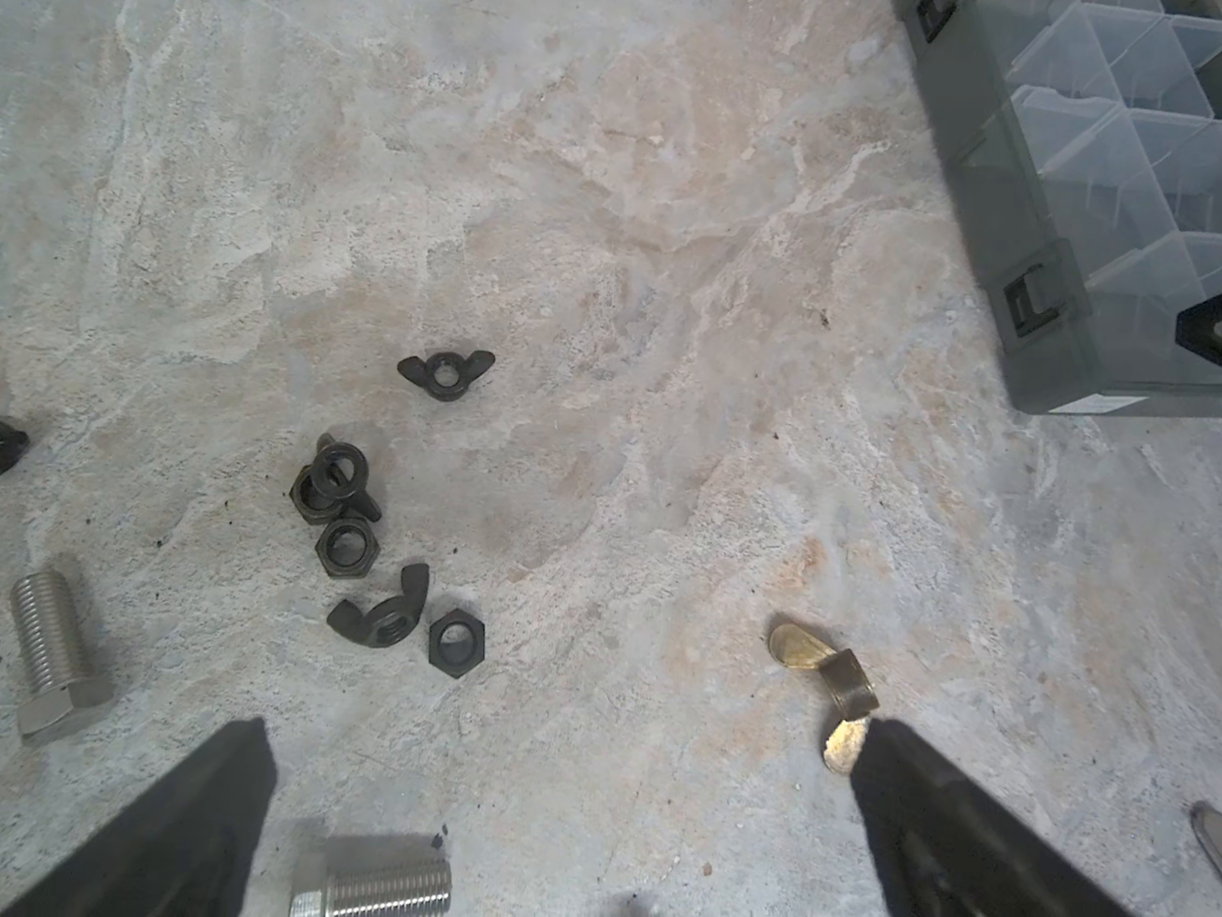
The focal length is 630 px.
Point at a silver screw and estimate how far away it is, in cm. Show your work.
Position in the image: (67, 700)
Edge pixels: (13, 585), (74, 730)
Size in the image = √((74 - 13)² + (730 - 585)²) = 157 px
True size ≈ 5.0 cm
Depth = focal length × true size / size in the image = 630 × 5.0 / 157 = 20.1 cm
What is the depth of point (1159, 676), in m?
0.293
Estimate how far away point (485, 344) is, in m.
0.284
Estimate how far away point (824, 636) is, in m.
0.269
